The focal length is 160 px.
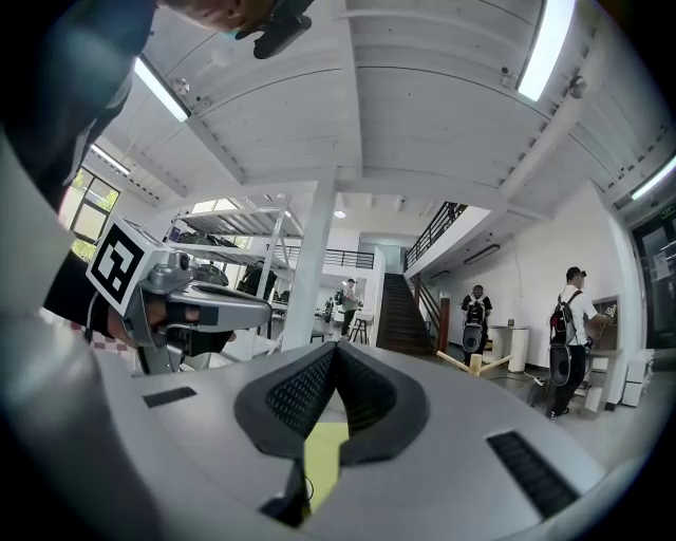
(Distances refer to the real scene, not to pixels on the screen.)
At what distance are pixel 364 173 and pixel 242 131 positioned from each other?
1.692 m

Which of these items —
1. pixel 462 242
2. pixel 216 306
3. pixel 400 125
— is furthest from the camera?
pixel 462 242

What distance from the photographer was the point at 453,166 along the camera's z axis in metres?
1.563

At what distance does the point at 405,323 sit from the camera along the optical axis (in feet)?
12.863

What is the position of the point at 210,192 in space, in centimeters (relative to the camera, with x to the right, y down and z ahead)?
(-256.2, -148.4, 248.1)

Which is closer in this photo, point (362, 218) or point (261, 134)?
point (261, 134)

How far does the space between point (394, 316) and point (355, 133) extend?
413.8cm

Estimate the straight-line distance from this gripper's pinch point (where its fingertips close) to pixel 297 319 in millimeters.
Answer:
1524

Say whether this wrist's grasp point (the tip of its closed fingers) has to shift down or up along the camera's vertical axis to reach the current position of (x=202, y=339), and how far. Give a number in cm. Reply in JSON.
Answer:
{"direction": "down", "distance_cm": 3.2}

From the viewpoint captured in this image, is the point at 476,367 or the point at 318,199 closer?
the point at 476,367

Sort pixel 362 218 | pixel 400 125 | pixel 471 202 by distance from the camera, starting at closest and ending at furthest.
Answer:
1. pixel 400 125
2. pixel 471 202
3. pixel 362 218

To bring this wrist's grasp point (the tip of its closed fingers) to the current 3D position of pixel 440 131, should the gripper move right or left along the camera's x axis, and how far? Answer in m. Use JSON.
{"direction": "right", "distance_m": 1.063}

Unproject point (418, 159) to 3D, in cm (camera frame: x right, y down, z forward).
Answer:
(96.6, -133.6, 162.5)

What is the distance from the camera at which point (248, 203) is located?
4907 mm

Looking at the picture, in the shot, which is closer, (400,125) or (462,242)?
(400,125)

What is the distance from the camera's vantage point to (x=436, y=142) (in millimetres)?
1338

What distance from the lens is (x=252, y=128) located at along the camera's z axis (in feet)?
4.700

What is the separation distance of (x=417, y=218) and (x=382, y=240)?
2.024 m

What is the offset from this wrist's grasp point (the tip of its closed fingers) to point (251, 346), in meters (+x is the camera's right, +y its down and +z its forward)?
(-0.662, 0.542, 0.945)

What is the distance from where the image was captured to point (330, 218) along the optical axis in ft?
6.278

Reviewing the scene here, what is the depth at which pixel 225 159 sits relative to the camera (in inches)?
71.01

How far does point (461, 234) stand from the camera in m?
2.649

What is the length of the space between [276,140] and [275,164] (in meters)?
0.441

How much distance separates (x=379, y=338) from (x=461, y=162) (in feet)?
10.829

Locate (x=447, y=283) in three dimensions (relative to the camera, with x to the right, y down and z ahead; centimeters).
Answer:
(378.7, 56.7, 501.8)

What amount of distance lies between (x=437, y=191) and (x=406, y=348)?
3.119 m

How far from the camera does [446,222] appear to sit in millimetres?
3790
